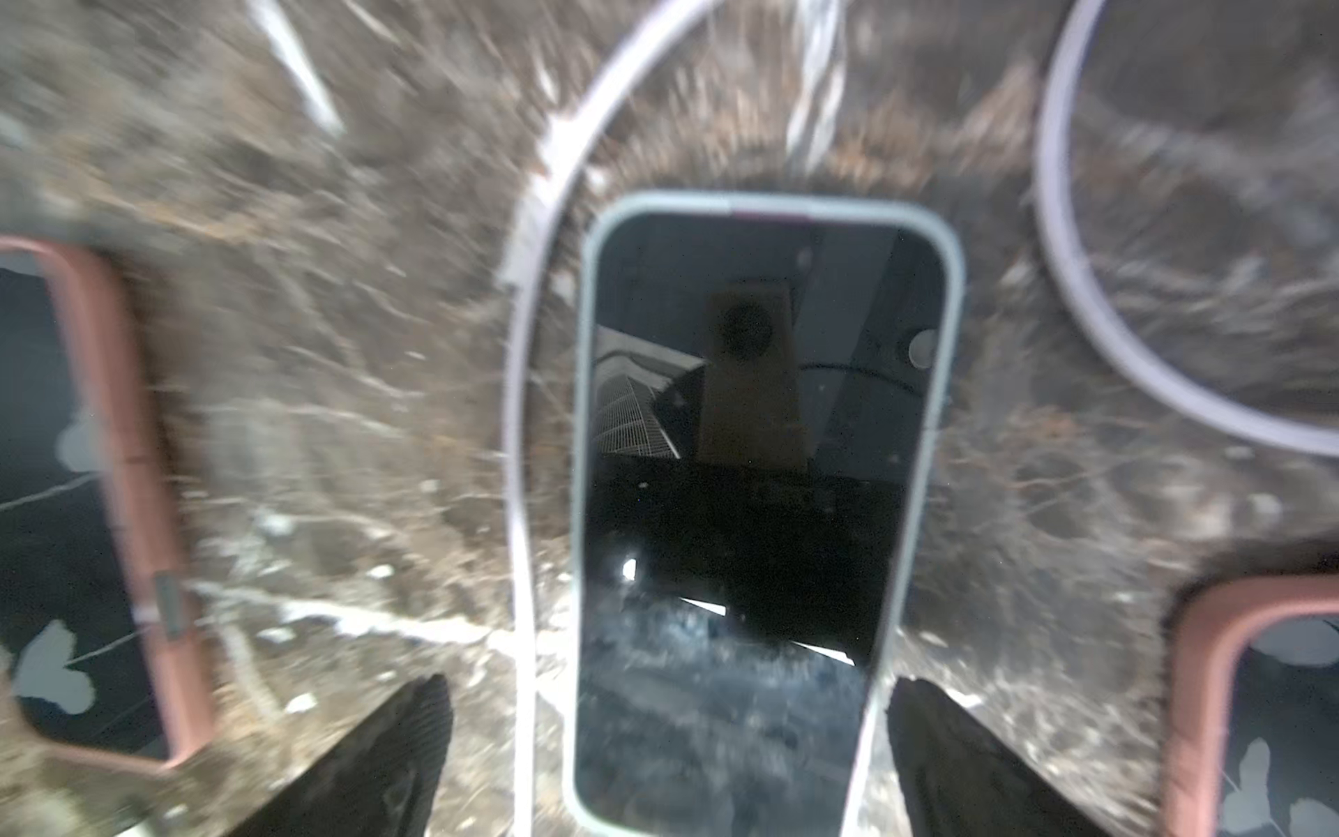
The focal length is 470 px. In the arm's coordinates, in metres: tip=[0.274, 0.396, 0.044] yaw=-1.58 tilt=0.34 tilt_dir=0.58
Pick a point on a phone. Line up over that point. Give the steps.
Phone: at (769, 312)
Going straight down, the gripper lands at: (685, 621)
Gap right in the image ≈ 0.017 m
Gap up in the image ≈ 0.072 m
Image right, in the arm's axes = (cos(yaw), sin(yaw)) = (cos(-1.58), sin(-1.58)) = (-0.009, -1.000)
Image up, in the arm's axes = (-sin(yaw), cos(yaw)) = (1.000, -0.009)
Move = gap right * image right + gap up * image up = 0.017 * (-0.009, -1.000) + 0.072 * (1.000, -0.009) = (0.072, -0.018) m
Target = tip + move = (0.274, 0.396) + (0.072, -0.018) = (0.346, 0.378) m
Distance to move = sqrt(0.072^2 + (-0.018)^2) = 0.074 m
Lined up before the move (within 0.02 m)? 0.074 >= 0.02, so no
